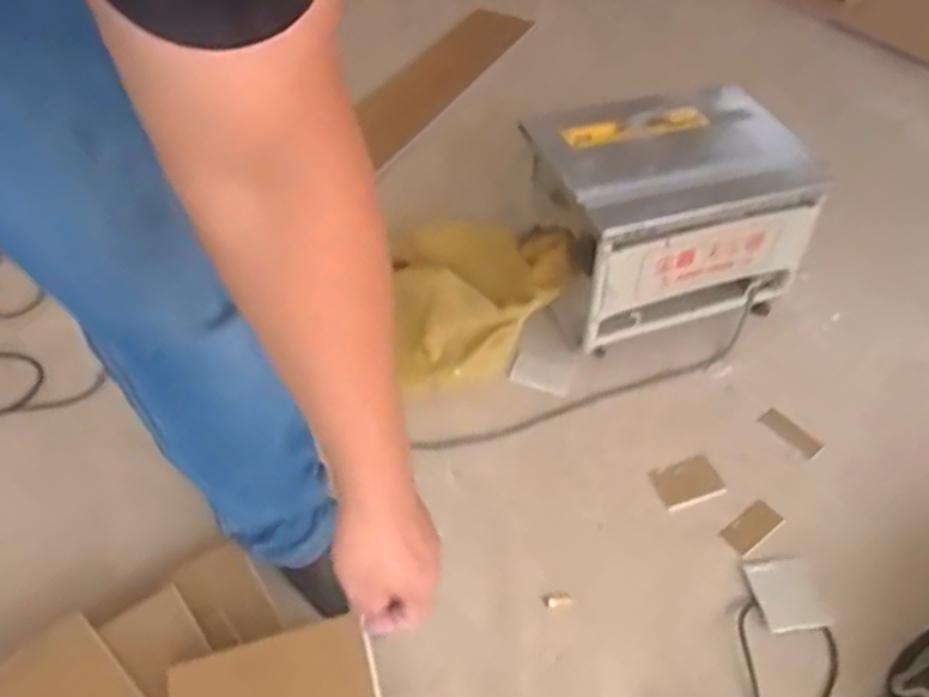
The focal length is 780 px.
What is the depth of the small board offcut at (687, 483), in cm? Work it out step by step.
Opposite edges: (656, 494), (718, 472)
Real size ≈ 9.2 cm
Size in pixels = √((718 - 656)² + (494 - 472)²) = 66 px
Distance = focal length × real size / size in pixels = 780 × 9.2 / 66 = 108.7 cm
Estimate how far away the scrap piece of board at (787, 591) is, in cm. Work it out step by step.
Opposite edges: (768, 558), (804, 631)
Real size ≈ 10.0 cm
Size in pixels = √((804 - 768)² + (631 - 558)²) = 81 px
Distance = focal length × real size / size in pixels = 780 × 10.0 / 81 = 96.3 cm
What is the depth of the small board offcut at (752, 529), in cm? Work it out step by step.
Opposite edges: (730, 548), (772, 508)
Real size ≈ 7.7 cm
Size in pixels = √((772 - 730)² + (548 - 508)²) = 58 px
Distance = focal length × real size / size in pixels = 780 × 7.7 / 58 = 103.6 cm
